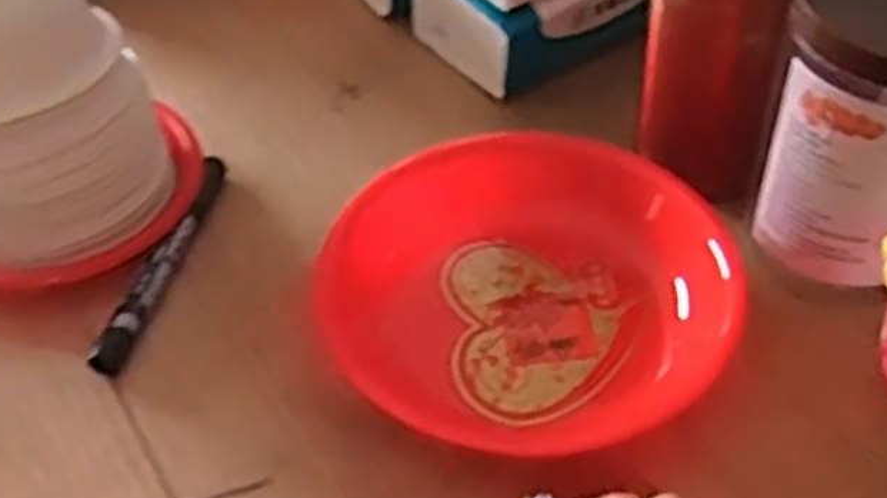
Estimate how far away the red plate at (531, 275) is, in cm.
52.1
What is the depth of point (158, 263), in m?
0.536
